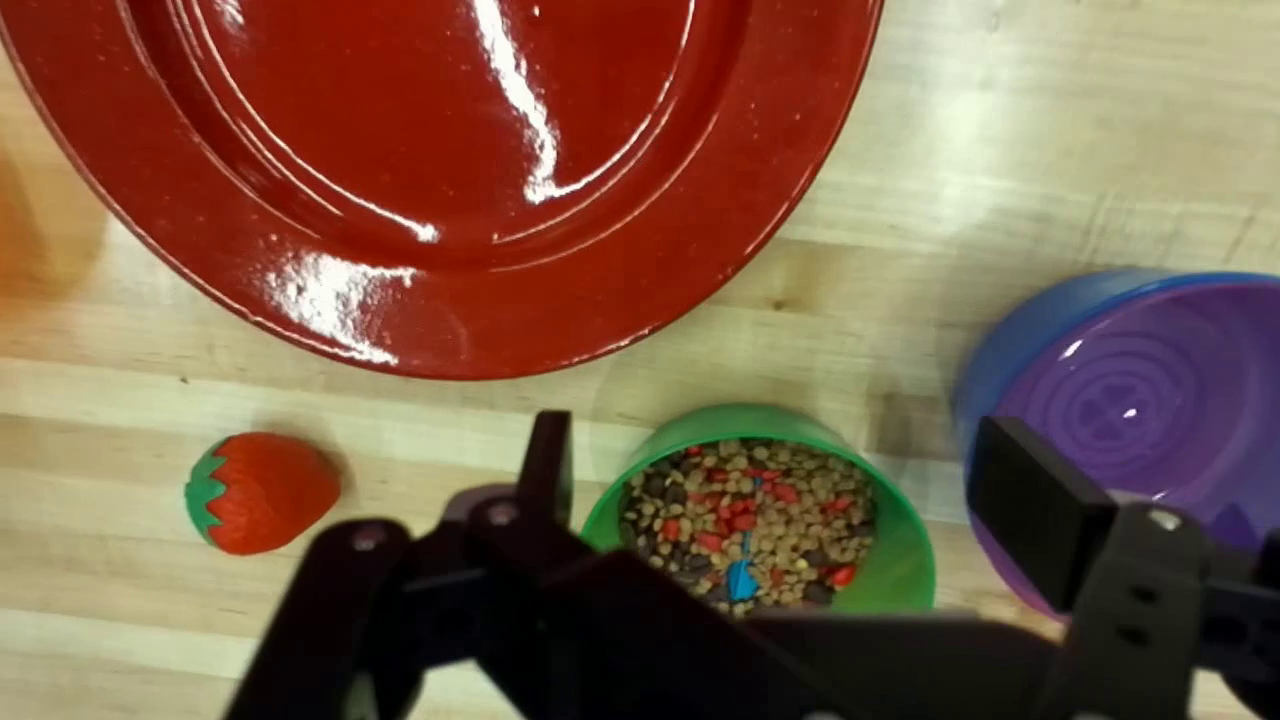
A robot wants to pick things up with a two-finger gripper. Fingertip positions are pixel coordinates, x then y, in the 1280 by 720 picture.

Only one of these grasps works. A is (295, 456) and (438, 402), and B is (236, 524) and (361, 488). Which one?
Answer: B

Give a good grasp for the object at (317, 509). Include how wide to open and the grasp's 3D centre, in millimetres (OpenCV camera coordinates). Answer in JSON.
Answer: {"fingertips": [[203, 446], [349, 492]], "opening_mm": 58, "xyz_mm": [-141, 42, 284]}

